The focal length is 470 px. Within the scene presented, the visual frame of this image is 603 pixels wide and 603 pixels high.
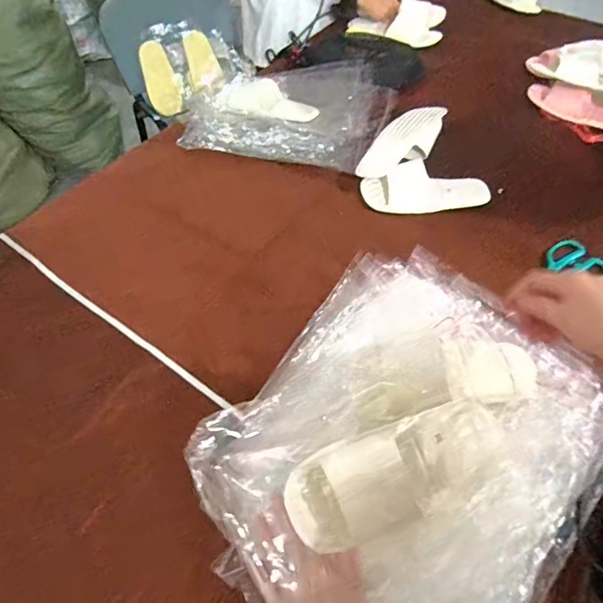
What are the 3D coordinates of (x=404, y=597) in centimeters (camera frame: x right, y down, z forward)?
(10.2, 29.3, 46.9)

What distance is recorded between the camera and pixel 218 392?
65.1 cm

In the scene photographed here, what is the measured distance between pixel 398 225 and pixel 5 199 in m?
1.62

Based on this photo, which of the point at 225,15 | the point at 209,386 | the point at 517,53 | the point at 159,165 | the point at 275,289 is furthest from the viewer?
the point at 225,15

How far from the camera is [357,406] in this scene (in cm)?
55.9

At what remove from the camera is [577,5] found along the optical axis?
1.79 meters

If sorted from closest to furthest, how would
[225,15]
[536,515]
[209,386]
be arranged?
1. [536,515]
2. [209,386]
3. [225,15]

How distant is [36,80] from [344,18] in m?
1.27

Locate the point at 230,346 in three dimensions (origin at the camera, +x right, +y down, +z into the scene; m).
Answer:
(-0.105, 0.067, 0.700)

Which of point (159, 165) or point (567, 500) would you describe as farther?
point (159, 165)

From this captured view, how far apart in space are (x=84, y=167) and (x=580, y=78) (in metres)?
1.87

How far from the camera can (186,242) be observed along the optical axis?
0.84 meters

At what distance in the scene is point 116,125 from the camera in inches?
81.80

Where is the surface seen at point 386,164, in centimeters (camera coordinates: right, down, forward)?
(15.9, -25.6, 88.5)

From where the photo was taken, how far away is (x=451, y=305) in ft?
2.15

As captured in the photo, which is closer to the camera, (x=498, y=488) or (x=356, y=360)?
(x=498, y=488)

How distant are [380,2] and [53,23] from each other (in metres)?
1.28

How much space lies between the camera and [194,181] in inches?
37.67

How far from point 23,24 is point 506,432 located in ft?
6.93

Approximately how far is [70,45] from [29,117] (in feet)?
1.07

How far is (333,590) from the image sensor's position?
0.48 meters

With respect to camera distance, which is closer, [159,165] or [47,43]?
[159,165]

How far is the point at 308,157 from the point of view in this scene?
0.95 meters
